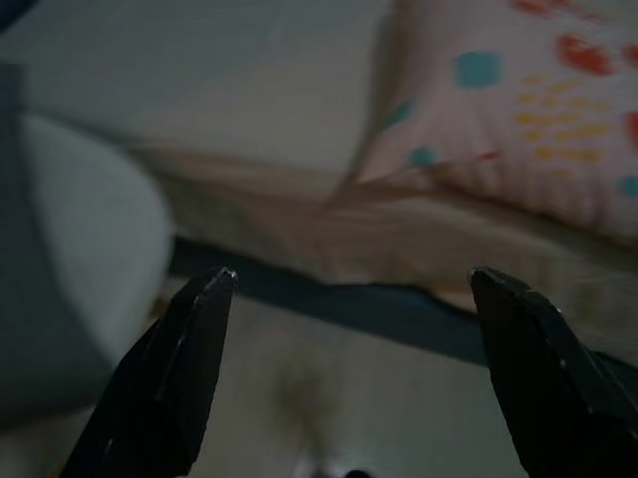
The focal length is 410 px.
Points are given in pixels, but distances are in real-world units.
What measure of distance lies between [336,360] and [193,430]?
0.79 m

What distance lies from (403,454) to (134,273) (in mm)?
608

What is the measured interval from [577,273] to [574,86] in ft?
0.74

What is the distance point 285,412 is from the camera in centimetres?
79.0

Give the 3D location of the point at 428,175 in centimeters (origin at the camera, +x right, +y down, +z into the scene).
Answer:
(11.4, -6.9, 44.7)

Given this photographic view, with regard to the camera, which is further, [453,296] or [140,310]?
[453,296]

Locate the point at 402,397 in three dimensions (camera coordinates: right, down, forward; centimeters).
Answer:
(15.6, 31.5, 81.2)

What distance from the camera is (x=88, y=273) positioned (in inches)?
16.52

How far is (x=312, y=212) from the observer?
1.742ft

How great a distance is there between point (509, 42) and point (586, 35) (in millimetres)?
105

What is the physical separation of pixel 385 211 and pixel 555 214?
0.604 ft

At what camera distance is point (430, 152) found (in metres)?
0.43

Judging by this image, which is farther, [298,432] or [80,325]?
[298,432]

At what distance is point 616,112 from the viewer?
1.345ft

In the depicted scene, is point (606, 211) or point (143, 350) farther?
point (606, 211)

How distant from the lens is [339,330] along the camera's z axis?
0.87m

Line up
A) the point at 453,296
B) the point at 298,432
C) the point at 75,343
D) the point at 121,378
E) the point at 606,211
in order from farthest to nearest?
the point at 298,432 → the point at 453,296 → the point at 606,211 → the point at 75,343 → the point at 121,378

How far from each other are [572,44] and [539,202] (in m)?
0.18

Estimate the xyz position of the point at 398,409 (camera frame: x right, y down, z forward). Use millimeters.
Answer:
(147, 335, 802)

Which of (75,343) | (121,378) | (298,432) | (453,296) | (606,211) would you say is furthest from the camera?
(298,432)

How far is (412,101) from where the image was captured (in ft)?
1.48

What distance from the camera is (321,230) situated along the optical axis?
0.56 meters

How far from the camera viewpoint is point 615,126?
15.91 inches
